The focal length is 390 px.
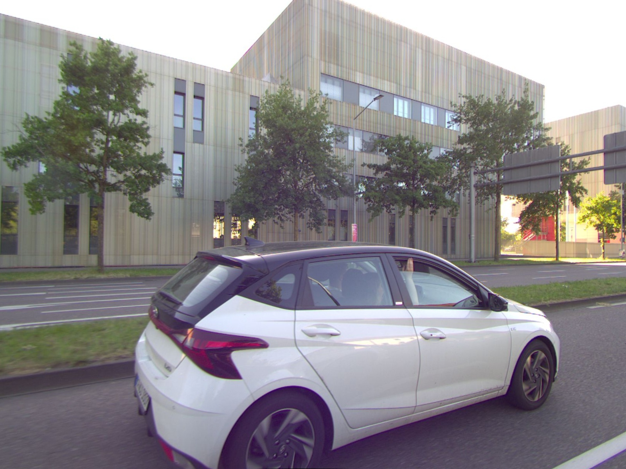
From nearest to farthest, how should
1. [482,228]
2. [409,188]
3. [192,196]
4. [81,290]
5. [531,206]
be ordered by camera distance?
1. [81,290]
2. [192,196]
3. [409,188]
4. [531,206]
5. [482,228]

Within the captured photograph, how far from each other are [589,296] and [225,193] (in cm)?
2278

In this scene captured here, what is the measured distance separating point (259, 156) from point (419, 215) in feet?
75.8

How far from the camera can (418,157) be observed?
2667 centimetres

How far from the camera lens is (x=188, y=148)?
26306mm

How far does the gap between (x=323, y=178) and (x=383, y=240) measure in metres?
13.1

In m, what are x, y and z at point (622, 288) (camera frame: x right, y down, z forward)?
(8.50, 1.42, 10.75)

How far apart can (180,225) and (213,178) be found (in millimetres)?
3954

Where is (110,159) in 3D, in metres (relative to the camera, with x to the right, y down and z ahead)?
(-10.41, -3.70, 19.62)

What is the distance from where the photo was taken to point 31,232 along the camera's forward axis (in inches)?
846

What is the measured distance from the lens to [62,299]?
30.6 ft

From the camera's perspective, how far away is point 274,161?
789 inches

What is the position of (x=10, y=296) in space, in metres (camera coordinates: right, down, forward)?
(-7.81, 1.54, 9.79)

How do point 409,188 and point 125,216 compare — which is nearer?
point 125,216

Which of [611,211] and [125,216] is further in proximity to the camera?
[611,211]

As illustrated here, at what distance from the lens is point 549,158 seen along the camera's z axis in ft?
88.6

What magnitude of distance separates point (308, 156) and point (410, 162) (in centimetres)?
955

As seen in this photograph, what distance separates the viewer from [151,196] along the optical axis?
24983 mm

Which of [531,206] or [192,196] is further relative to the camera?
[531,206]

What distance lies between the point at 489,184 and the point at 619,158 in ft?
40.3

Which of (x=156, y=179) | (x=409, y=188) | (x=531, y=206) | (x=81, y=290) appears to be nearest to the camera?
(x=81, y=290)

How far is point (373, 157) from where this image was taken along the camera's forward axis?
116ft

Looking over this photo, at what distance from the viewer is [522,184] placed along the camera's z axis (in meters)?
28.6
